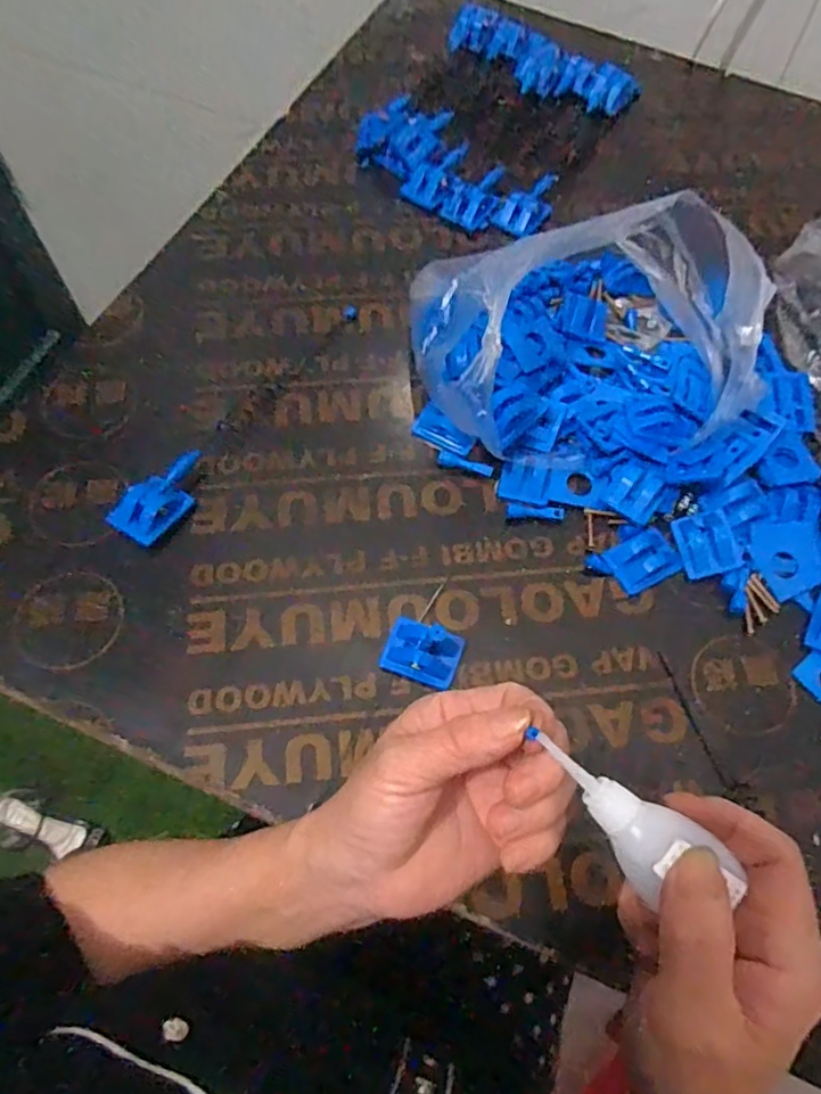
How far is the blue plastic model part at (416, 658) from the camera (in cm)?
39.3
